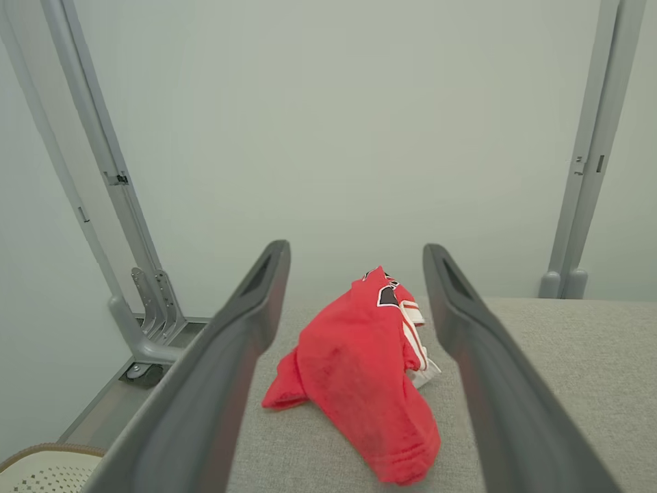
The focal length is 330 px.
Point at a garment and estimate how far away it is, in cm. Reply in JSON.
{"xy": [360, 383], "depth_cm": 26.5}
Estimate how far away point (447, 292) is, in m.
0.090
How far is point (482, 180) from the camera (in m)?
0.578
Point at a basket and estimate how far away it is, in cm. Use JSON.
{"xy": [39, 474], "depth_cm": 49.2}
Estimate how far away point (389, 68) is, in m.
0.487
